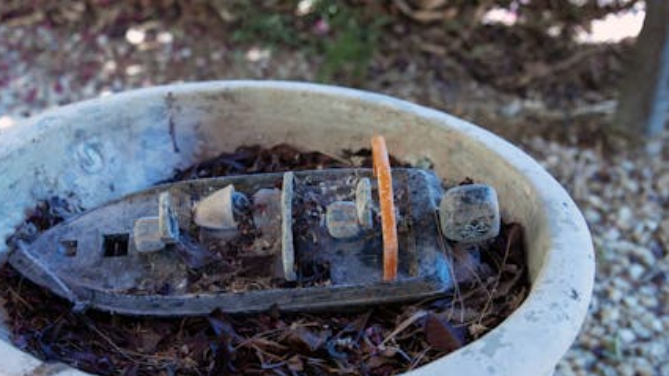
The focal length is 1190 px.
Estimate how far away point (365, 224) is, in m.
0.850
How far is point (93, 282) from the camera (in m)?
0.879
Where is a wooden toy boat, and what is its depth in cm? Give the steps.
Pixel: (249, 244)
Edge pixels: (10, 260), (438, 232)
Apparent span = √((438 − 10)² + (260 − 232)²) = 429 px
True span ≈ 31.7 cm
Depth = focal length × true span ÷ apparent span = 1190 × 31.7 ÷ 429 = 87.9 cm
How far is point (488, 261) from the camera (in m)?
0.901
